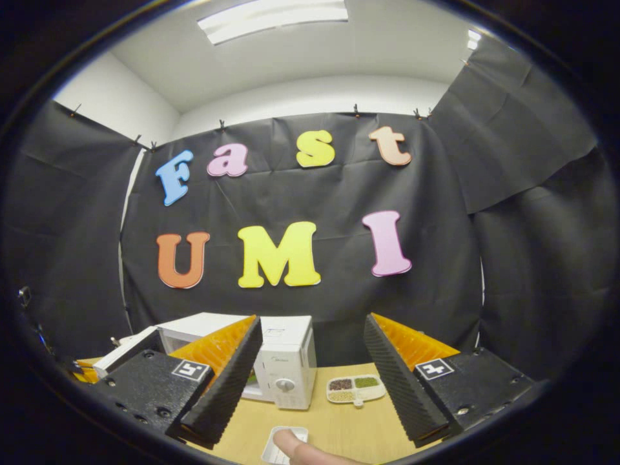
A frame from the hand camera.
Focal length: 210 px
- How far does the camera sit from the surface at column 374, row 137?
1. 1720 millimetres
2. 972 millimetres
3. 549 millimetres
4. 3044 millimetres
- 2. 972 millimetres
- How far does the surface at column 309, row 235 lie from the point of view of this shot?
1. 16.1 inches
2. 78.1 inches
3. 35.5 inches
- 3. 35.5 inches
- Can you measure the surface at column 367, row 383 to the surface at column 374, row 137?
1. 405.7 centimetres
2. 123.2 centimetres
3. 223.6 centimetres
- 2. 123.2 centimetres
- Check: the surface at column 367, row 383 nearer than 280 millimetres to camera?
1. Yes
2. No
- 2. No
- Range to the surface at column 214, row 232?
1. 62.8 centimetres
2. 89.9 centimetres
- 2. 89.9 centimetres
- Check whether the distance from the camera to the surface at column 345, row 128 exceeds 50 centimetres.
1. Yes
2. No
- 1. Yes
